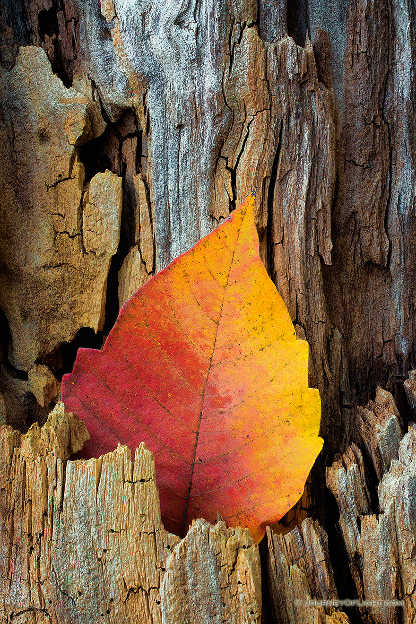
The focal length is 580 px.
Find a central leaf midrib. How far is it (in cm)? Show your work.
Position in the image: (205, 386)
Endpoints: (180, 536), (245, 214)
Size in pixels = √((245 - 180)² + (536 - 214)²) = 328 px
Real size ≈ 8.3 cm
Depth = focal length × real size / size in pixels = 580 × 8.3 / 328 = 14.7 cm
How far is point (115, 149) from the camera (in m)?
0.18
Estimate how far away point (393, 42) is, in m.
0.19
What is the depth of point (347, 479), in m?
0.15
